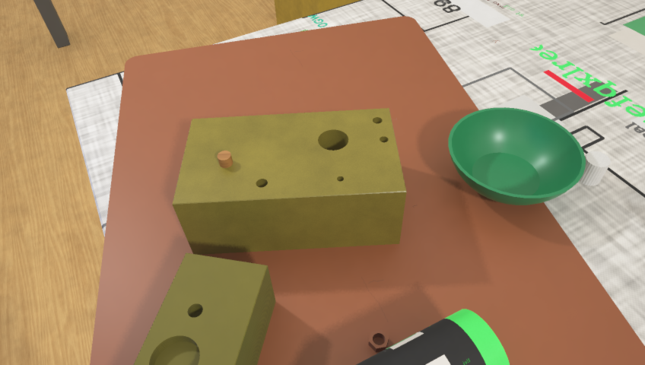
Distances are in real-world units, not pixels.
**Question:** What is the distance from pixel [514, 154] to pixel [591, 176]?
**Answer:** Roughly 6.8 cm.

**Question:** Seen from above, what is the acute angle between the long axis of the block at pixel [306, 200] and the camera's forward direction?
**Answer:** Roughly 90 degrees.

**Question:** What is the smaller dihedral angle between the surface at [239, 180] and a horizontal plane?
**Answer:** Roughly 0 degrees.

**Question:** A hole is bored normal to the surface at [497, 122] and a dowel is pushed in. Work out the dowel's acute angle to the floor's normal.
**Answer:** Roughly 63 degrees.

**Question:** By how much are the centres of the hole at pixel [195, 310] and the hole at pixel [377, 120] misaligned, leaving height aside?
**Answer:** Roughly 21.2 cm.

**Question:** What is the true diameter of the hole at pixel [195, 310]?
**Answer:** Roughly 1.0 cm.

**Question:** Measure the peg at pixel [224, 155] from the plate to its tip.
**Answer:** Roughly 0.9 cm.

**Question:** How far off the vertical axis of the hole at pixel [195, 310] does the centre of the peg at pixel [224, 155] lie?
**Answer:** Roughly 12.0 cm.

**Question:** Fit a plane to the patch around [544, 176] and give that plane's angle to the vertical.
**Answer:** Roughly 52 degrees.

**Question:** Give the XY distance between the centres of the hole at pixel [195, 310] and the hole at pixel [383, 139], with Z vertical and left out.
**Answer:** Roughly 19.6 cm.

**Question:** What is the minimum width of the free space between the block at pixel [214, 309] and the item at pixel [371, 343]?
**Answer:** Roughly 7.5 cm.

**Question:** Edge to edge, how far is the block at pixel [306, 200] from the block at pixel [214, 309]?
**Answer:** Roughly 3.3 cm.

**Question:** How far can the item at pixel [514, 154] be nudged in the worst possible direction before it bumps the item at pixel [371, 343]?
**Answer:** Roughly 14.4 cm.

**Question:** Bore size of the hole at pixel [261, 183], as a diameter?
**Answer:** Roughly 0.9 cm.

